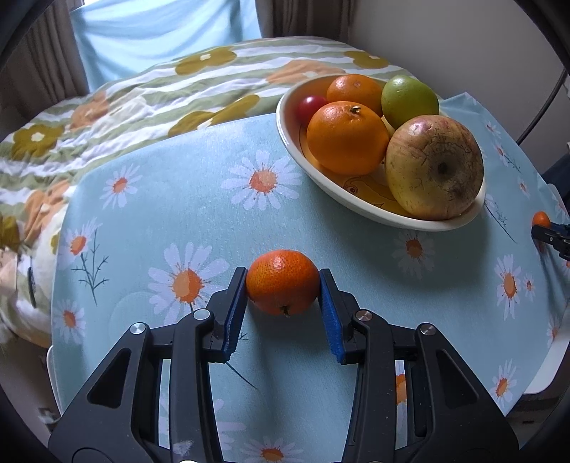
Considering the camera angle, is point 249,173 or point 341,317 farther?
point 249,173

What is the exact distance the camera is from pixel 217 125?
209 mm

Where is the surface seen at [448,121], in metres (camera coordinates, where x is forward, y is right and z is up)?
(0.095, 0.099, 0.057)

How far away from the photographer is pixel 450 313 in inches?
4.51

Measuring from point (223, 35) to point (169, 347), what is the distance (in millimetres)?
1503

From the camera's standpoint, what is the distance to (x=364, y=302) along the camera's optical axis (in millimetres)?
125

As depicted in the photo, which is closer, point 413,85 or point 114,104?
point 413,85

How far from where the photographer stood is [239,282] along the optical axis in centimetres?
10.2

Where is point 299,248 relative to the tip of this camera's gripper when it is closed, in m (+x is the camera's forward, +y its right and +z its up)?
(0.013, 0.010, 0.014)

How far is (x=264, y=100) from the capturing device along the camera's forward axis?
0.496 m

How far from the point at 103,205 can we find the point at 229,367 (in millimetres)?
183

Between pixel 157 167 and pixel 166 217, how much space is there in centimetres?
6.2

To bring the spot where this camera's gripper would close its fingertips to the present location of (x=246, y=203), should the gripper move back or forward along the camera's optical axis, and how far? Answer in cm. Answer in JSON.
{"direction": "forward", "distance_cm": 3.0}

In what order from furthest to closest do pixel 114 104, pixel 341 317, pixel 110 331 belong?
pixel 114 104 > pixel 110 331 > pixel 341 317

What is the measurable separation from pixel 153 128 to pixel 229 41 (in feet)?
3.209

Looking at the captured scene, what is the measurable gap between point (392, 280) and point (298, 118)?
153 millimetres

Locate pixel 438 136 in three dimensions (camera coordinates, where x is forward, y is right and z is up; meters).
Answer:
(0.097, 0.088, 0.047)

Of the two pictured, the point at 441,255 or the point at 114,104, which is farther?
the point at 114,104

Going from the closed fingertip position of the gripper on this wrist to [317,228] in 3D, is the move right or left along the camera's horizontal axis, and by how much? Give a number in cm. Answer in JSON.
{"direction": "right", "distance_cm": 2.3}

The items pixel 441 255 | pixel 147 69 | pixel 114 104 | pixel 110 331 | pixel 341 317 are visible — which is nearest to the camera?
pixel 341 317

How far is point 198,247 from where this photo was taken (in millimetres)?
143

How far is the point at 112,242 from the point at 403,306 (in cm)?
22.8

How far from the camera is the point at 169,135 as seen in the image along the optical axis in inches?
19.31

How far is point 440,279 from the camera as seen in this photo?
128 mm

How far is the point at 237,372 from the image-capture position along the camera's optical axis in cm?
10.3

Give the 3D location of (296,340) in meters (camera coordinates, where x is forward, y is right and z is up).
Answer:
(0.114, 0.007, -0.072)

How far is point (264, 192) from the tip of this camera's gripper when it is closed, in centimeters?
6.6
